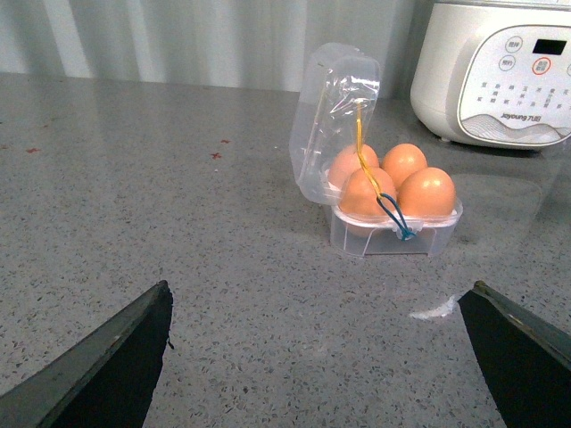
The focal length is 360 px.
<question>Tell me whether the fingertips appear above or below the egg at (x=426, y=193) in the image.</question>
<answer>below</answer>
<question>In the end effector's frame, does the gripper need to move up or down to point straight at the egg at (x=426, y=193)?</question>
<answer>down</answer>
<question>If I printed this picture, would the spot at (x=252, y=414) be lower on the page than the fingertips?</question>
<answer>yes</answer>
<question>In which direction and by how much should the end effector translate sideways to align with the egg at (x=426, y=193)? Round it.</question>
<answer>9 cm right</answer>
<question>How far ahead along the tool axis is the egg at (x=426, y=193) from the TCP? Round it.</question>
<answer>roughly 15 cm</answer>
